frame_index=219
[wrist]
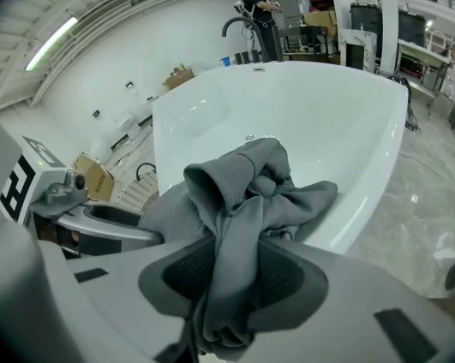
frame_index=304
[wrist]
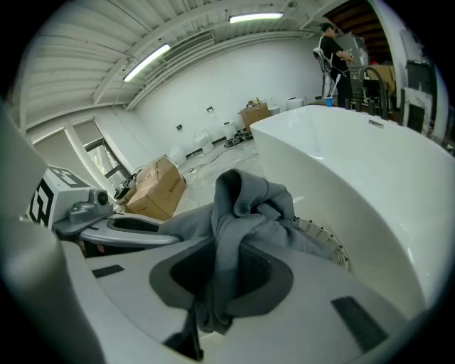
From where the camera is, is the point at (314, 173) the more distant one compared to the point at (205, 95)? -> no
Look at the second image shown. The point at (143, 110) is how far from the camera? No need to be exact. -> ~9 ft
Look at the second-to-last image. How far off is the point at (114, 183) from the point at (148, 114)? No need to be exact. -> ~8 ft
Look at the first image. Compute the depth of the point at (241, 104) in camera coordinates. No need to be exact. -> ~3 ft
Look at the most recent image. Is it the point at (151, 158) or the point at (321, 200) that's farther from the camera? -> the point at (151, 158)
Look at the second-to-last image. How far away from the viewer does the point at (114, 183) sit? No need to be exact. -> ~5 ft
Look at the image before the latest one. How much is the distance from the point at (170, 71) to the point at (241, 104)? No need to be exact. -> ~10 ft
